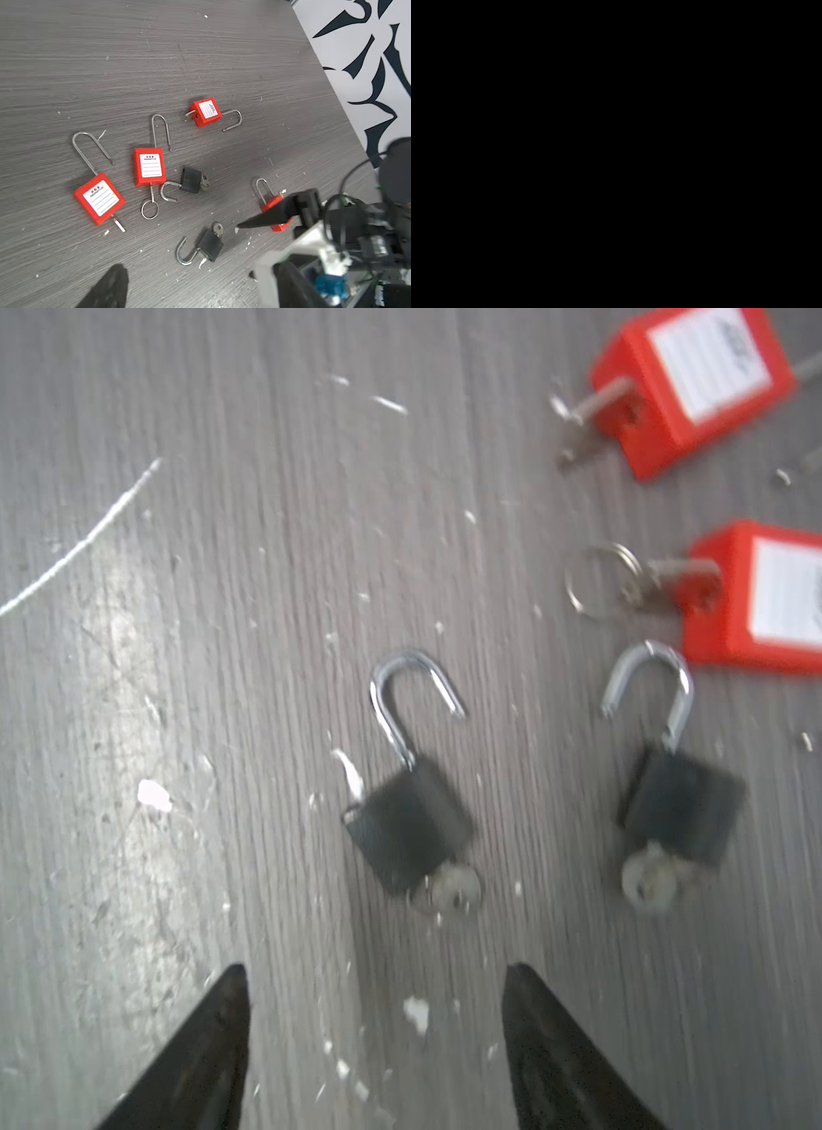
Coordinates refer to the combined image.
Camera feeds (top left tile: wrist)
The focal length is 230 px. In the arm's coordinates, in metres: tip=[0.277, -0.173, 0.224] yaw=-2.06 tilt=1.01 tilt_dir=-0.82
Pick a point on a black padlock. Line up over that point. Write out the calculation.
Black padlock: pixel (211, 244)
Spot straight below the gripper: (112, 273)
Gap right in the picture ≈ 0.127 m
Gap up in the picture ≈ 0.031 m
Picture right, in the arm's axes = (cos(yaw), sin(yaw)) = (cos(-2.06), sin(-2.06)) = (-0.470, -0.883)
Picture up, in the arm's axes = (-sin(yaw), cos(yaw)) = (0.883, -0.470)
Move = gap right * picture right + gap up * picture up = 0.127 * (-0.470, -0.883) + 0.031 * (0.883, -0.470) = (-0.032, -0.127) m
New position = tip + move = (0.277, -0.173) + (-0.032, -0.127) = (0.245, -0.300) m
Distance to move = sqrt((-0.032)^2 + (-0.127)^2) = 0.131 m
Lined up before moving (within 0.02 m)? 0.131 >= 0.02, so no
